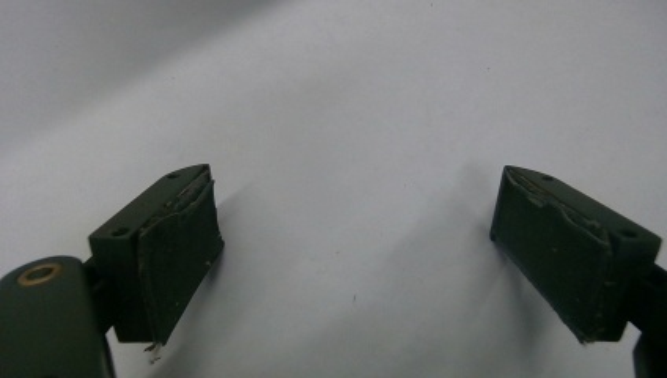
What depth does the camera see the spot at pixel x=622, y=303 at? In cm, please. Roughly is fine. That's 6 cm.
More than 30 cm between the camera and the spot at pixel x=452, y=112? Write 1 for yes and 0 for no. 0
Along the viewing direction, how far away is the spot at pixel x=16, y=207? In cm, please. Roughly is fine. Close to 10 cm.
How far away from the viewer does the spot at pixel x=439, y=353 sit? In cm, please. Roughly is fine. I'd estimate 9 cm.
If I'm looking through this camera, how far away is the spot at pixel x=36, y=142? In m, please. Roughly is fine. That's 0.11 m.
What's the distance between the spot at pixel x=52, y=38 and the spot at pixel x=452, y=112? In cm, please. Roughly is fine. About 15 cm.
